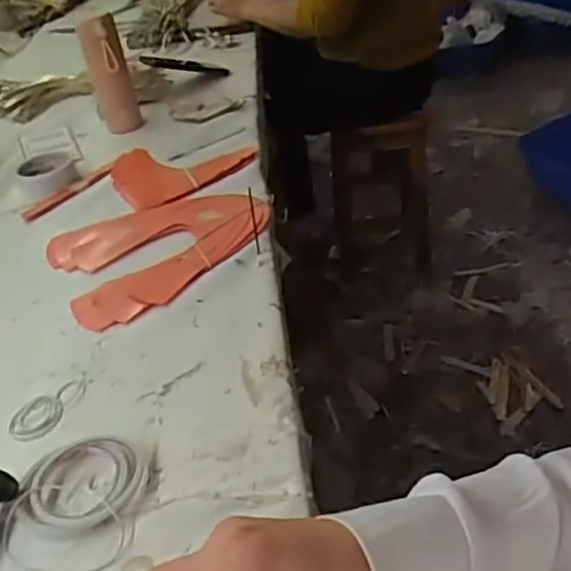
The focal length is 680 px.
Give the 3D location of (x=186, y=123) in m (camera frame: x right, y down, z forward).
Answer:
(-0.177, -0.290, 1.229)

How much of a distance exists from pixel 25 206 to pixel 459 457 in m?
0.958

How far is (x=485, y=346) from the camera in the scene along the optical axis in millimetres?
1649

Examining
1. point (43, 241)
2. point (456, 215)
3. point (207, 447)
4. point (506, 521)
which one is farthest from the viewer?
point (456, 215)

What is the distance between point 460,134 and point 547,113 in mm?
313

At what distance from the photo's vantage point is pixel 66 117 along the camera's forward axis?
1.271 metres

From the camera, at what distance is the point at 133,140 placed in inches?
47.15

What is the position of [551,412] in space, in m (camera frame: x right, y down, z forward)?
(0.571, 0.271, 1.451)

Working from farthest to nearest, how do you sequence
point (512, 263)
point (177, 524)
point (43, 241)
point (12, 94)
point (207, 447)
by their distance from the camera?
point (512, 263), point (12, 94), point (43, 241), point (207, 447), point (177, 524)

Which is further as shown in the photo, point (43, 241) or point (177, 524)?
point (43, 241)

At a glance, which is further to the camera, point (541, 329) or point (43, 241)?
point (541, 329)

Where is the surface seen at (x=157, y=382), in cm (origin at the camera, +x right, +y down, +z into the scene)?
(-12.4, 9.4, 66.7)

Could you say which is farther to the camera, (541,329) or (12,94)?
(541,329)

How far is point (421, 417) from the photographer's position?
1.503m

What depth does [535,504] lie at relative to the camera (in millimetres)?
334

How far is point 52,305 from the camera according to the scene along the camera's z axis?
0.807m

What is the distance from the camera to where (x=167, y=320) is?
742 millimetres

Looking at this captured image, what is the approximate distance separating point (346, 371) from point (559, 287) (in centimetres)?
61.7

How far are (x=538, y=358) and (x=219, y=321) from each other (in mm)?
1098

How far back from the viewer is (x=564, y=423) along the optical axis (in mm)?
1425

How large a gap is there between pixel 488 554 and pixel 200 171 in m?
0.787

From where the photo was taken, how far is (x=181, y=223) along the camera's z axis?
89.8 centimetres

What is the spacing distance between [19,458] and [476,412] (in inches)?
43.60
